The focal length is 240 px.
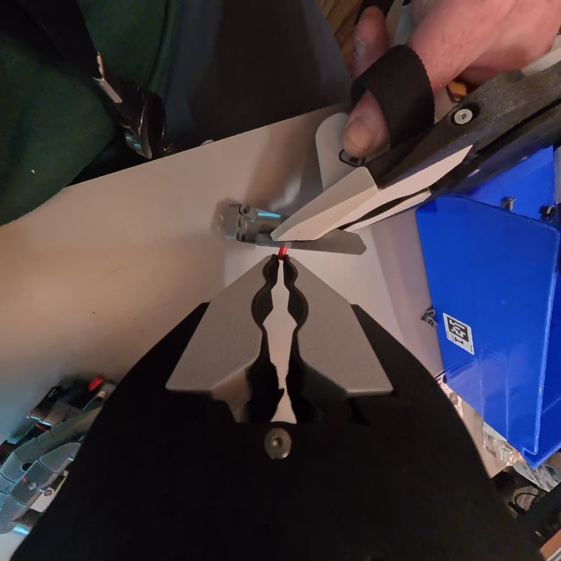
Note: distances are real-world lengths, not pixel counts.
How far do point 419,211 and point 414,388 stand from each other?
18.5 centimetres

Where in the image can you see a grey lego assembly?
(258,218)

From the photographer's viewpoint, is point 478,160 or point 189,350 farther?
point 478,160

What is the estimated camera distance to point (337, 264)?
205 millimetres

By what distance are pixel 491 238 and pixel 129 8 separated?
0.22m

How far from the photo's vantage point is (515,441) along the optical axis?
243 millimetres

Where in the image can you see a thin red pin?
[282,252]

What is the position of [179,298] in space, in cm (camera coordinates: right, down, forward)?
(-7.2, 1.3, 16.9)

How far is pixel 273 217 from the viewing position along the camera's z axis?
0.510ft

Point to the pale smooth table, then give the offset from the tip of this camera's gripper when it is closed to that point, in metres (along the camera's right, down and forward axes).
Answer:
(136, 242), offset (-0.091, -0.009, -0.004)

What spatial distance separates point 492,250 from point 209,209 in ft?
0.61

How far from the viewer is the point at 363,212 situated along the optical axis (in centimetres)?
12.8

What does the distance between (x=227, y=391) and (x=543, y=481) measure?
2.99 meters

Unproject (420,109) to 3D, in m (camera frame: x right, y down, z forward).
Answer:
(0.060, -0.074, 0.102)

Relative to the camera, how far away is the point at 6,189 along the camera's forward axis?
10.6 cm

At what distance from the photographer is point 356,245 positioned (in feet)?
0.51

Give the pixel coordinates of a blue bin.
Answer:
(491, 303)

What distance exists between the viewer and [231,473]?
4.5cm

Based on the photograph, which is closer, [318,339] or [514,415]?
[318,339]

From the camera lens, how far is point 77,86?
0.09 m

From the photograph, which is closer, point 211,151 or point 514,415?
point 211,151
